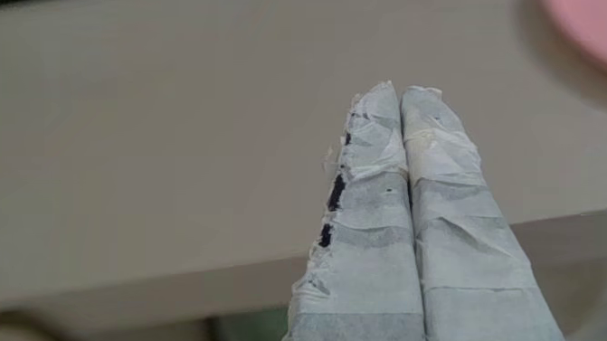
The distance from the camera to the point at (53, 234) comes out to 38.5 centimetres.
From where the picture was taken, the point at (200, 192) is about 37.8 centimetres away.
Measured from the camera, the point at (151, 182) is 39.0 centimetres away.
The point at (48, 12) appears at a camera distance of 50.6 centimetres.
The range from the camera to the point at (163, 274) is 35.3 centimetres.
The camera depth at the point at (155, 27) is 47.0 centimetres.
